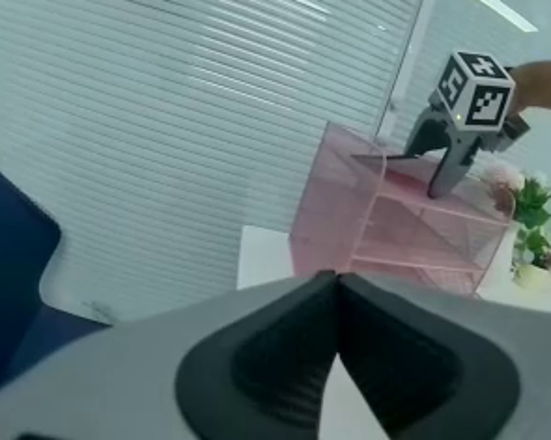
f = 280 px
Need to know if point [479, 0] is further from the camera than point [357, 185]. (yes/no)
Yes.
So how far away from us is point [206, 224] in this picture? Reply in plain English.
Around 69.6 cm.
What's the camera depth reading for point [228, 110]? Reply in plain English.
It's 58.7 cm away.
